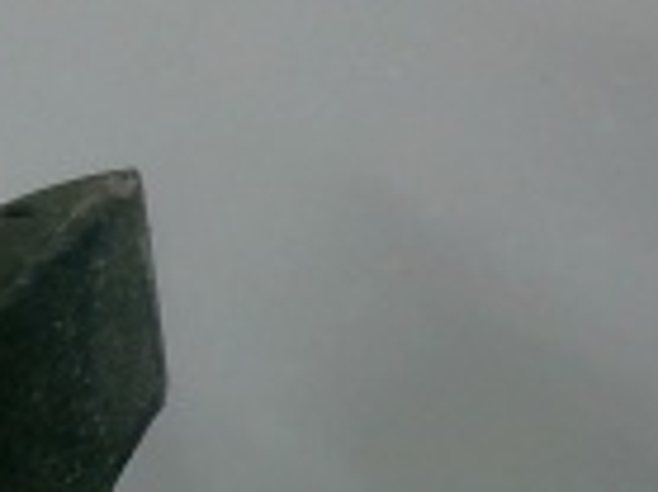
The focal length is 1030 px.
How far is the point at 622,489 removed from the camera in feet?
0.370

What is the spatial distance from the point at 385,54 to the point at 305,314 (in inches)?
1.47

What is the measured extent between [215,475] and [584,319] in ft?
0.161

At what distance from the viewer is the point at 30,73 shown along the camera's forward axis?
16.3 centimetres

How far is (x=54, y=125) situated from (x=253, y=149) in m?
0.032

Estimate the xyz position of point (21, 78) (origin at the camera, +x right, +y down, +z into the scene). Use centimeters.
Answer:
(-4.4, -2.5, 16.4)

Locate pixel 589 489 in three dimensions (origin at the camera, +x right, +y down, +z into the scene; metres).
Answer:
(0.029, 0.027, 0.114)

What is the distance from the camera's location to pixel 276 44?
5.94 inches

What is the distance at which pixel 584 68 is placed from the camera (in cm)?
13.4

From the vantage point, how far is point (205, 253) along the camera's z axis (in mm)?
144

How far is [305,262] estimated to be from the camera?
14.0 cm

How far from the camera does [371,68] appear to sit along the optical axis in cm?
14.4

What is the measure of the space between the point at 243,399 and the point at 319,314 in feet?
0.045

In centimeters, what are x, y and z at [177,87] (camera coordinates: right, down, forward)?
(-2.1, -2.3, 15.4)

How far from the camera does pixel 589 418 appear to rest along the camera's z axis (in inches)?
4.60

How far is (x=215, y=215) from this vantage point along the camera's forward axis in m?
0.146
